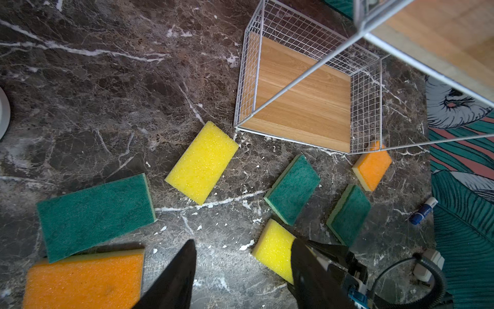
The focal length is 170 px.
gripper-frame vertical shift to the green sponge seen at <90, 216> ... down: 8.5 centimeters
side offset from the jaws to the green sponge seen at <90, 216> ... left: 19.4 centimeters
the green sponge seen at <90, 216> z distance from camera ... 22.4 centimeters
